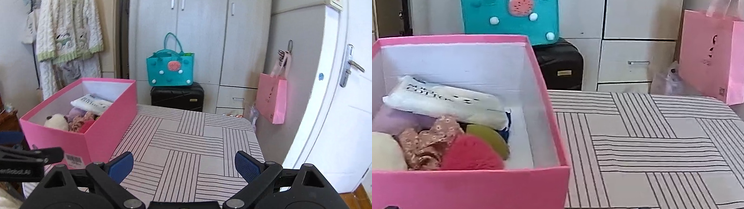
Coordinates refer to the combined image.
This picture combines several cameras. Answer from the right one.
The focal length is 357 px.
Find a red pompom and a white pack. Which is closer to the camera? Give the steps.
Red pompom: pixel (473, 158), depth: about 32.9 cm
White pack: pixel (447, 105), depth: about 37.3 cm
Depths: 32.9 < 37.3
Closer to the camera: red pompom
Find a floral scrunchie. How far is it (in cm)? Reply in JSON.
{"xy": [430, 139], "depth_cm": 33.7}
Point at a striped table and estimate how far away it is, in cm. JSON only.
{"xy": [680, 167], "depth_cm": 38.5}
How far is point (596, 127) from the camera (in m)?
0.46
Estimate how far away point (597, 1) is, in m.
1.18
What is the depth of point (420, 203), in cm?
21.4
